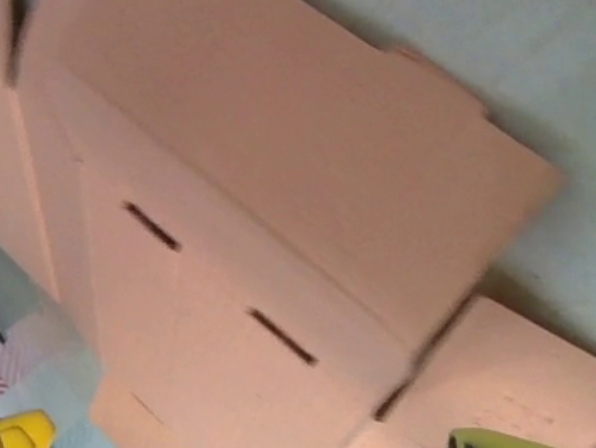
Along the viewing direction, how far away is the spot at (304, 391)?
17.2 centimeters
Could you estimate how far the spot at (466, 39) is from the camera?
10.9 centimeters
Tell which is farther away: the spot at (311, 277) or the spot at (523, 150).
the spot at (311, 277)
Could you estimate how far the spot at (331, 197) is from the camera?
12.9 centimeters
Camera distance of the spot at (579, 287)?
12.3 centimeters
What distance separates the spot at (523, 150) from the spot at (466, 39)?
2.0 centimeters
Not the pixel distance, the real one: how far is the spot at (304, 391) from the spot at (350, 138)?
7.5 centimeters
